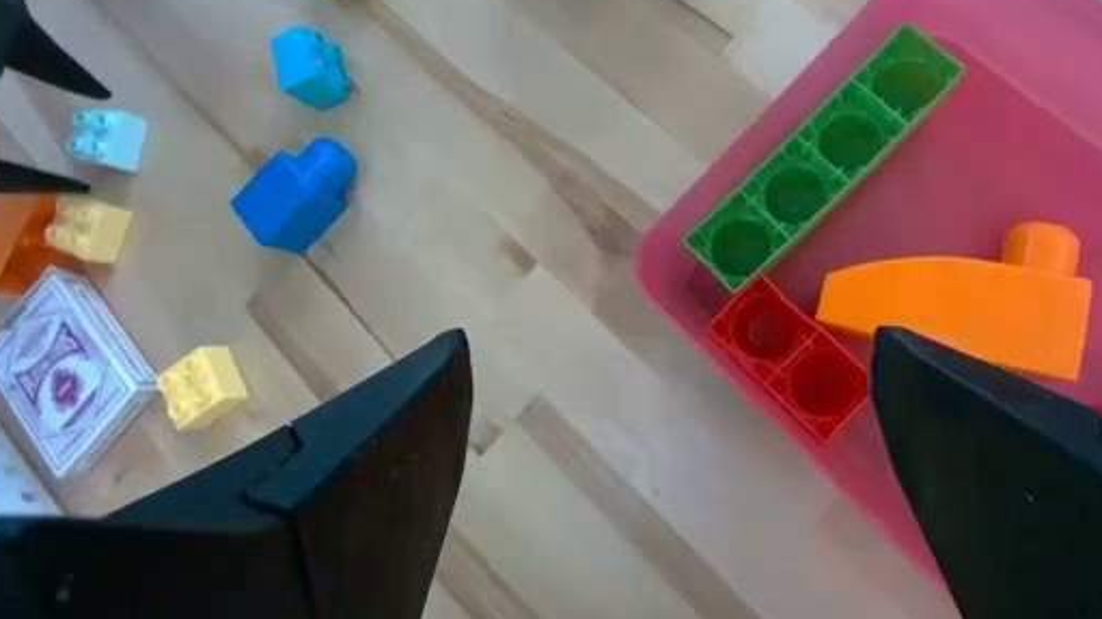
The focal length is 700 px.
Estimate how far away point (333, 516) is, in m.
0.063
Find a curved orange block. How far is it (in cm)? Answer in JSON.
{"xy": [1001, 309], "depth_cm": 26.1}
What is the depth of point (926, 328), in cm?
26.7
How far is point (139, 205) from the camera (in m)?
0.406
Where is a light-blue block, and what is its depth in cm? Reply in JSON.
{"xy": [307, 57], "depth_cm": 35.7}
